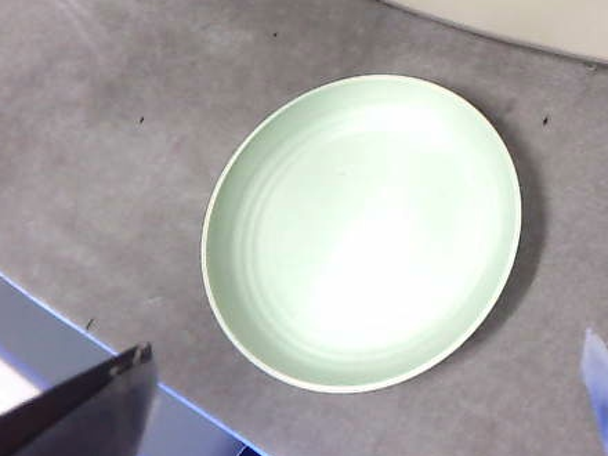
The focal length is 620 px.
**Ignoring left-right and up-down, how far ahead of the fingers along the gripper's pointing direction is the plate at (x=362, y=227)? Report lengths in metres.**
0.245 m

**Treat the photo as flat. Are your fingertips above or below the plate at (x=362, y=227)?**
below

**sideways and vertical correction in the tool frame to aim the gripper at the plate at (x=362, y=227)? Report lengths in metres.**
left: 0.007 m, down: 0.059 m

